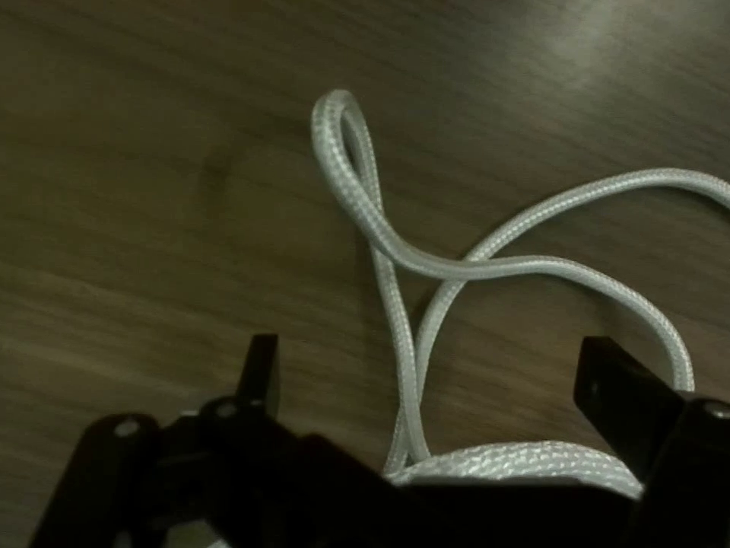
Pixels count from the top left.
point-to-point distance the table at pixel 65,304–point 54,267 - 12 mm.
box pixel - Not in frame.
